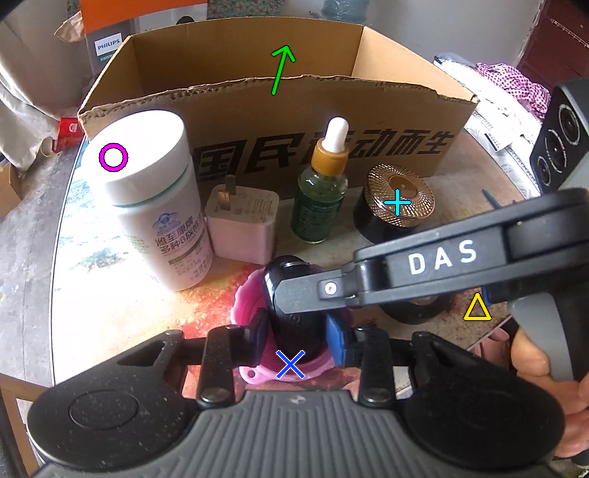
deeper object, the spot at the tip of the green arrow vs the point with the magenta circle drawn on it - the spot at the tip of the green arrow
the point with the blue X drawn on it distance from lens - 14.7 centimetres
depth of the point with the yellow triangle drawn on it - 20.7 centimetres
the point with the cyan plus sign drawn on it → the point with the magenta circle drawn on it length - 18.1 centimetres
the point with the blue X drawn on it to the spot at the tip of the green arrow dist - 37.2 centimetres
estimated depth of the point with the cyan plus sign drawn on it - 19.1 centimetres
